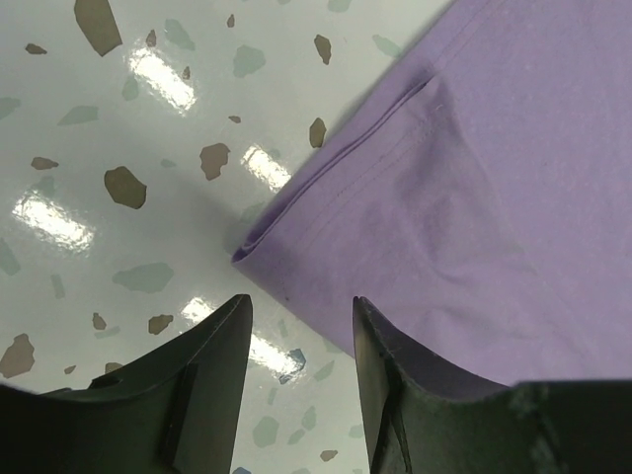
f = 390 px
ok so the point at (152, 71) and the point at (544, 39), which one is further away from the camera in this shot
The point at (544, 39)

How much extra depth does the point at (481, 138) have over the point at (368, 109) (centimeters)?
3.0 cm

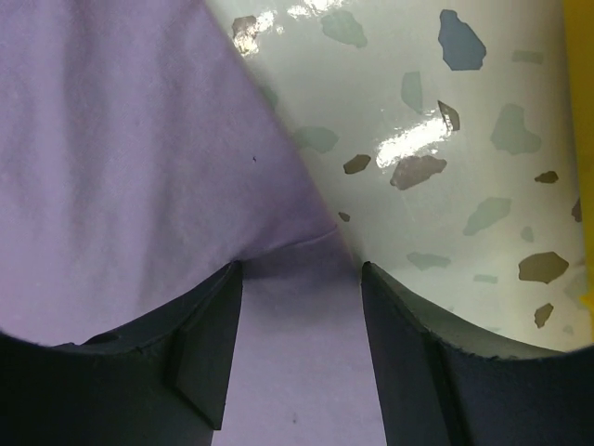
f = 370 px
ok so the point at (177, 250) and the point at (93, 41), which one is further away from the camera in this shot
The point at (177, 250)

